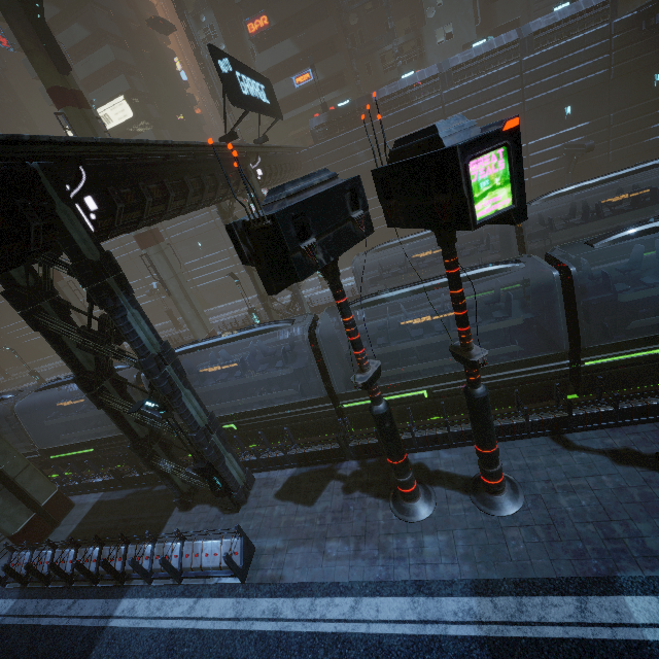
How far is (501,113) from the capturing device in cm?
2725

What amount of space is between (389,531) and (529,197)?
104 feet

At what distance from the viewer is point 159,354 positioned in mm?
10133

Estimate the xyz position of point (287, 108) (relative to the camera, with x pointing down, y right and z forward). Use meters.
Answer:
(-25.28, -4.77, 37.72)

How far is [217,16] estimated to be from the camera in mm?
36375

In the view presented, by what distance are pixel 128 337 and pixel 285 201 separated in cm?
655

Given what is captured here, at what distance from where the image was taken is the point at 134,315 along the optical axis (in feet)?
31.3

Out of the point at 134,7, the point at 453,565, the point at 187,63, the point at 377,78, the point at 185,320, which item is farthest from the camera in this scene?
the point at 187,63

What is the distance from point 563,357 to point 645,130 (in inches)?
1145

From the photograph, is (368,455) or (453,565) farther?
(368,455)

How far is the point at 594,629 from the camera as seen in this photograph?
660 cm

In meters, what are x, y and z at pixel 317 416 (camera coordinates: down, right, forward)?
(3.58, -0.49, 13.54)

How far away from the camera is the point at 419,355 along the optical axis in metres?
13.8

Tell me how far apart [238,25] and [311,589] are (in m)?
50.6

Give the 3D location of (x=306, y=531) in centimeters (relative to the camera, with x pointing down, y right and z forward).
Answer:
(647, -74, 1053)

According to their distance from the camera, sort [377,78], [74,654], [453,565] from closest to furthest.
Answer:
1. [453,565]
2. [74,654]
3. [377,78]

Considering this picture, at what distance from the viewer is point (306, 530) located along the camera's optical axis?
1056 centimetres

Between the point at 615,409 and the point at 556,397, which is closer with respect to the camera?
the point at 615,409

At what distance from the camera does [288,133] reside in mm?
41156

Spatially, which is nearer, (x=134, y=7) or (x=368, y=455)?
(x=368, y=455)

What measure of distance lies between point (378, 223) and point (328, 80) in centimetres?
1765

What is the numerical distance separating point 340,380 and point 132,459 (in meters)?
11.0

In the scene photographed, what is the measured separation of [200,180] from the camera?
13789 millimetres
